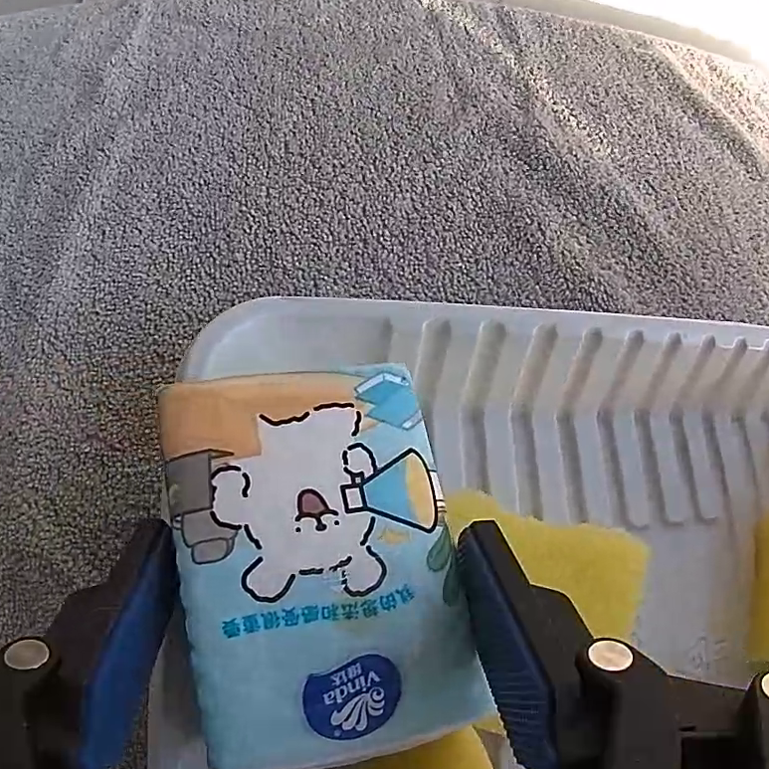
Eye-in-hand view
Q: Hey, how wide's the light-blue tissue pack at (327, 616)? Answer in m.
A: 0.049 m
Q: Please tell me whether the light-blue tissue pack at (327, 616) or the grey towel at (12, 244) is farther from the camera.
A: The grey towel
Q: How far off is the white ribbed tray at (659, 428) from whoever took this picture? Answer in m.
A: 0.175 m
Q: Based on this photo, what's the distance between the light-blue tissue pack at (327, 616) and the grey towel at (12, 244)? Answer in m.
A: 0.173 m
